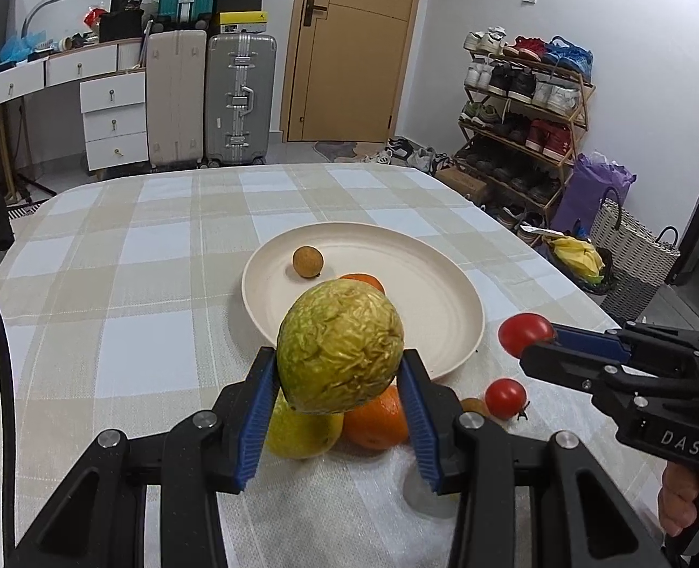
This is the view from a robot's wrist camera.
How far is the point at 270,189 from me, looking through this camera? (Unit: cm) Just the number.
53.2
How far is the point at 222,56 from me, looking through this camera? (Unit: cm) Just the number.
148.4
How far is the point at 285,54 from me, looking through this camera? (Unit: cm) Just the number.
251.0
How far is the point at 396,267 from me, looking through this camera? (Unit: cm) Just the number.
38.4
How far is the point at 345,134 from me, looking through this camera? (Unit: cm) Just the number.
332.3
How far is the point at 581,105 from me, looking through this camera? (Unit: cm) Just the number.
135.8
